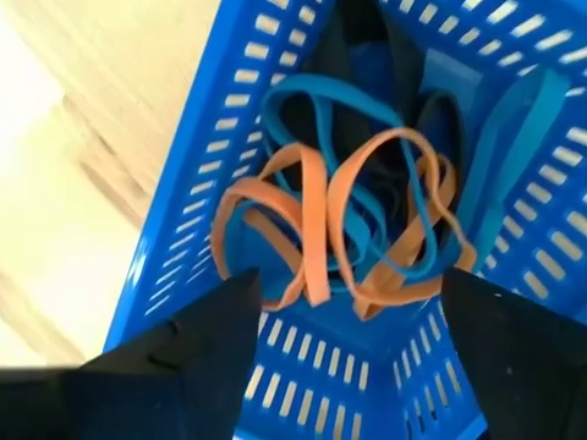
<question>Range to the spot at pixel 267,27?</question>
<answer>10.1 centimeters, roughly.</answer>
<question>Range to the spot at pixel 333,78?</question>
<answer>11.2 centimeters, roughly.</answer>
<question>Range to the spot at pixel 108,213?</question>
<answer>18.2 centimeters, roughly.</answer>
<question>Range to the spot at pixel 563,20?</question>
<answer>8.0 centimeters, roughly.</answer>
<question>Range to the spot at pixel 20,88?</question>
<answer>16.8 centimeters, roughly.</answer>
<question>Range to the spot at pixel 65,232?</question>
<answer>19.0 centimeters, roughly.</answer>
